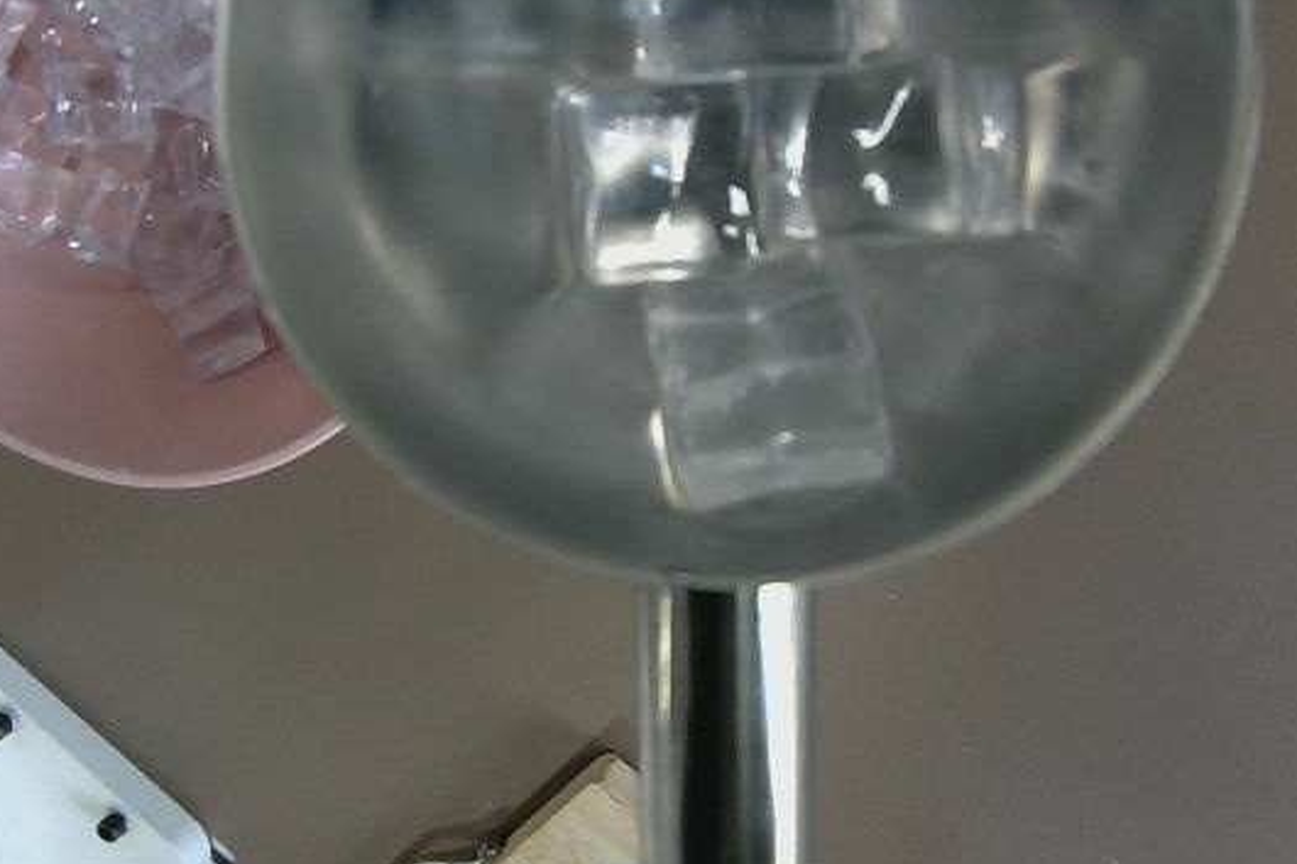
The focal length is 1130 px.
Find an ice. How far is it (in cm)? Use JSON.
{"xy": [764, 358], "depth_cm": 10.7}
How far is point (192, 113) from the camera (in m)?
0.286
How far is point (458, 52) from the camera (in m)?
0.116
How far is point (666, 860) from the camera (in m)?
0.104
